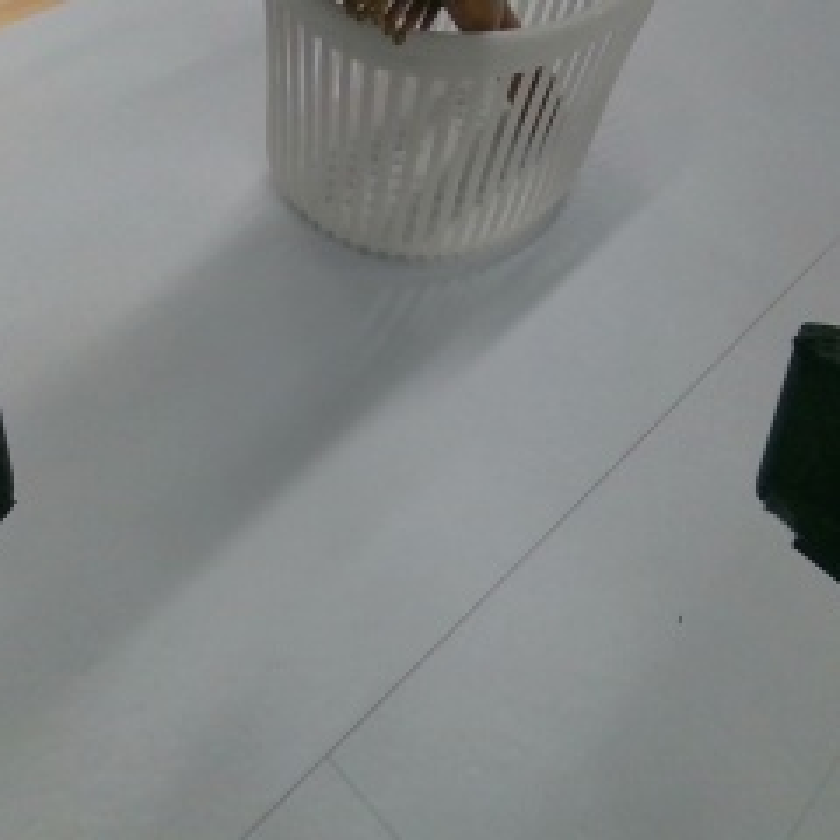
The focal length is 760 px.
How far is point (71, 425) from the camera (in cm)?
23.0
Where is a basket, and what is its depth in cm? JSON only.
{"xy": [453, 120], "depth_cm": 21.9}
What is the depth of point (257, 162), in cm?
29.3
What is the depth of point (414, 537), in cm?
22.1
